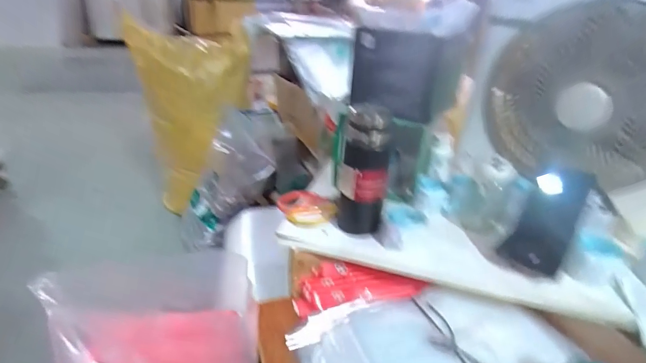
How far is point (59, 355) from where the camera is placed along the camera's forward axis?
0.547m

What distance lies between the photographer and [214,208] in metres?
1.442

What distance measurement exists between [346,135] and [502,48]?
0.348 metres

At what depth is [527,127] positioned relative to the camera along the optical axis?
2.511 ft

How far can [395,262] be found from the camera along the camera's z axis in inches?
24.79

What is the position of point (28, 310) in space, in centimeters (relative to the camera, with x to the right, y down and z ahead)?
(-107.8, 47.1, 143.0)

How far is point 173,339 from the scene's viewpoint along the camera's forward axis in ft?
2.044

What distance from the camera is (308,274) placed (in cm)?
68.5

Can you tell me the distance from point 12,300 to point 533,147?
176.1 cm

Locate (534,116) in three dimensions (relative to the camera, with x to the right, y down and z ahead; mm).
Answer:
(406, -126, 751)

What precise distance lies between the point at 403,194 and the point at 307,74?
30.81 inches

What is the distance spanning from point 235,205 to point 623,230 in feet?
3.793

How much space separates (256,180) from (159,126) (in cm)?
52.6

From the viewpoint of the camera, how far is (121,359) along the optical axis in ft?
1.967

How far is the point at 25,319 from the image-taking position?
4.657 feet

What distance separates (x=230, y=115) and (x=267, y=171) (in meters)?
0.266

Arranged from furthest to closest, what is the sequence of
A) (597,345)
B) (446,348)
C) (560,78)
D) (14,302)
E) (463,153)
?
(14,302)
(463,153)
(560,78)
(597,345)
(446,348)

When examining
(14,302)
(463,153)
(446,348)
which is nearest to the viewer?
(446,348)

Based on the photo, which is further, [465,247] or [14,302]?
[14,302]

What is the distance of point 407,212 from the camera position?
0.656 meters

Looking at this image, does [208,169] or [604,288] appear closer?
[604,288]

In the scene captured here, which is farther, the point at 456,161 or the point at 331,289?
the point at 456,161

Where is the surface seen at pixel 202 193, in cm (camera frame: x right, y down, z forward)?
(-47.6, 4.6, 154.1)
